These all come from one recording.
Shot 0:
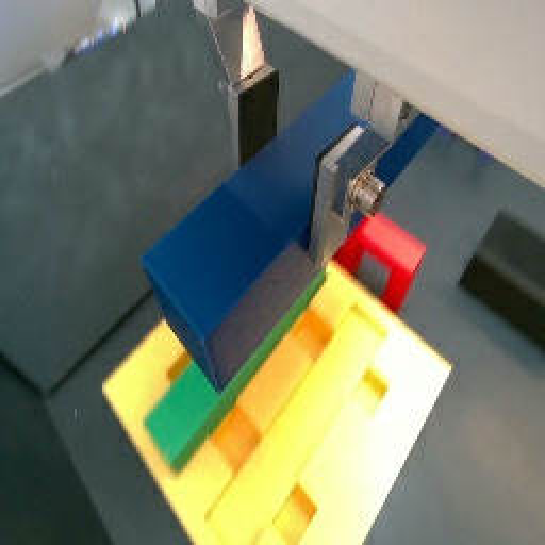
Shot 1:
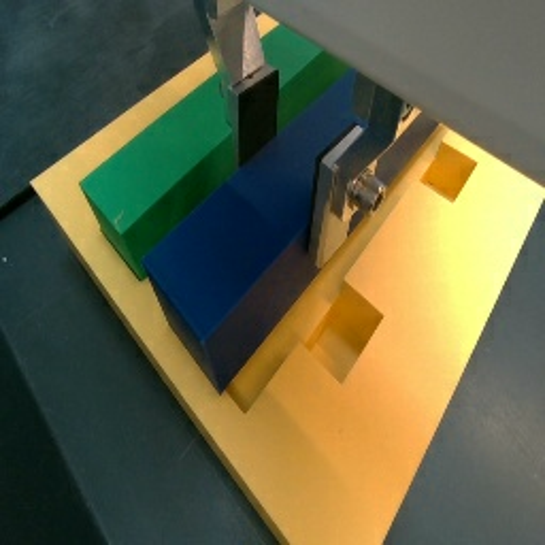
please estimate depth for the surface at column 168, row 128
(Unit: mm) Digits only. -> 173
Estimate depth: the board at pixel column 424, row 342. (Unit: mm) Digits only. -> 144
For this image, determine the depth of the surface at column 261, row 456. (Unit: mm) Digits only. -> 125
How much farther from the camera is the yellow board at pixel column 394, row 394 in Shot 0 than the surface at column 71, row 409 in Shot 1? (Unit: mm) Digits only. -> 104
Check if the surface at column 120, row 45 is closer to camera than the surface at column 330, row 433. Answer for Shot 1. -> No.
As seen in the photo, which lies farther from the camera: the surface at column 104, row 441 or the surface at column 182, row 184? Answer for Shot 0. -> surface at column 182, row 184
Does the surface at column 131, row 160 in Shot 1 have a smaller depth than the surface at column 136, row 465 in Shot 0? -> Yes.
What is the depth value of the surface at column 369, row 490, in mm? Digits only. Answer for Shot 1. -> 119
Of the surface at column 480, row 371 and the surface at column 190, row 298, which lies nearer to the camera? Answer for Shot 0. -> surface at column 190, row 298
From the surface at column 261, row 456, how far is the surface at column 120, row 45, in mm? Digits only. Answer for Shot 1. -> 302
